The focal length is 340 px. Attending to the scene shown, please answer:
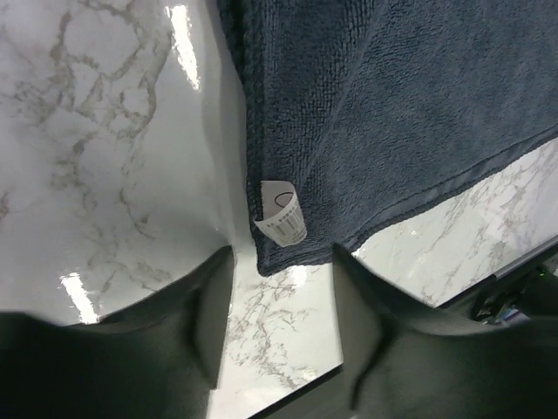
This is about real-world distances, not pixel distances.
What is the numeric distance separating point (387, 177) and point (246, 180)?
0.08 m

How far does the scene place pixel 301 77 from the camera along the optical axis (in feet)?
0.37

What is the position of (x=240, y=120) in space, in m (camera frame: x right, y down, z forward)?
(-0.015, -0.032, 0.121)

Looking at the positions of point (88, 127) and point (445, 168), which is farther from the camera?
point (445, 168)

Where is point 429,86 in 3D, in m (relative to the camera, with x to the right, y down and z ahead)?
(0.065, -0.056, 0.152)

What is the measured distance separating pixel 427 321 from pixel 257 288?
0.12 metres

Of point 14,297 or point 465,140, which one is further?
point 465,140

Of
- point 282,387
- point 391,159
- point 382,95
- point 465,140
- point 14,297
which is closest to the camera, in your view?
point 14,297

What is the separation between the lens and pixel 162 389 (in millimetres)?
65

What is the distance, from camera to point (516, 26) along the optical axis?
6.33 inches

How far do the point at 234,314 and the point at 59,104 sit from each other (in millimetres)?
125

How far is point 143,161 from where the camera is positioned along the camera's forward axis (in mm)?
111

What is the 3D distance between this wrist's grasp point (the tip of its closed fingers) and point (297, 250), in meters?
0.02

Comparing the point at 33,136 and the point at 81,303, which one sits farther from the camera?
the point at 81,303

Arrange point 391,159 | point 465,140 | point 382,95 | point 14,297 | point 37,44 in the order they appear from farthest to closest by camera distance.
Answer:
point 465,140, point 391,159, point 382,95, point 14,297, point 37,44

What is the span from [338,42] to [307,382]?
0.827ft

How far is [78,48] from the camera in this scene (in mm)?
86

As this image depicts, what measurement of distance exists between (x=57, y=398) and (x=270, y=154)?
0.10m

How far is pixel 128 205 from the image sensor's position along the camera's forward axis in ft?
0.38

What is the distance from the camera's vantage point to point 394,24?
0.403 ft

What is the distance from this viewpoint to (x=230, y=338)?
18.7 centimetres

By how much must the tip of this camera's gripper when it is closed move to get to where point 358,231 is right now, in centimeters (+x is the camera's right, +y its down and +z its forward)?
(4.2, -0.7, 3.3)

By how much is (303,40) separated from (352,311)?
0.09 meters

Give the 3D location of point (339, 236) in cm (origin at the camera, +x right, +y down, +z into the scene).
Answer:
(2.8, 1.3, 17.5)

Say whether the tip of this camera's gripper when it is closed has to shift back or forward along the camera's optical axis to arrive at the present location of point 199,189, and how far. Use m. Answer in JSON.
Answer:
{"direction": "back", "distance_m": 0.022}

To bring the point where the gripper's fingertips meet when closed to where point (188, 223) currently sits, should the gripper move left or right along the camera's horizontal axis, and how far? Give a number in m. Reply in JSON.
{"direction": "left", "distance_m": 0.035}

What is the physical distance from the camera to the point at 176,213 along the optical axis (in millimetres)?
128
